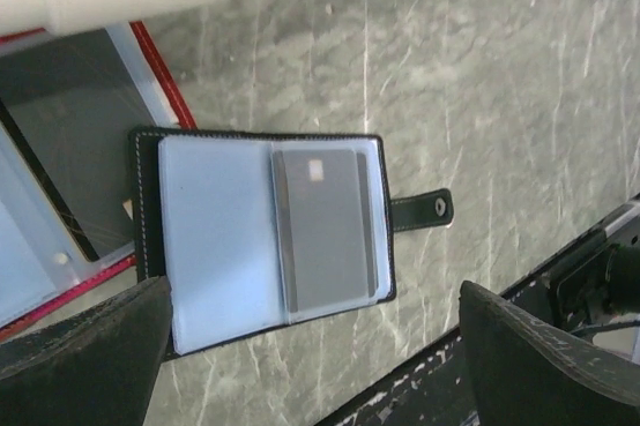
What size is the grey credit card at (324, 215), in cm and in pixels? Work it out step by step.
Physical size ~ 8.5 cm
Edges: (319, 152), (332, 305)
Apparent size = sqrt((332 - 319)**2 + (305 - 152)**2) = 154 px
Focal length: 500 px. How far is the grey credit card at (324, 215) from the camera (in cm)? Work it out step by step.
Depth = focal length * physical size / apparent size = 500 * 8.5 / 154 = 27.6 cm
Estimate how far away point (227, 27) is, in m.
0.255
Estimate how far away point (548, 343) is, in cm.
9.5
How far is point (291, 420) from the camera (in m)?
0.275
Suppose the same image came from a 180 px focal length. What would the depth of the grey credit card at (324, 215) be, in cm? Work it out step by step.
Depth = focal length * physical size / apparent size = 180 * 8.5 / 154 = 9.9 cm
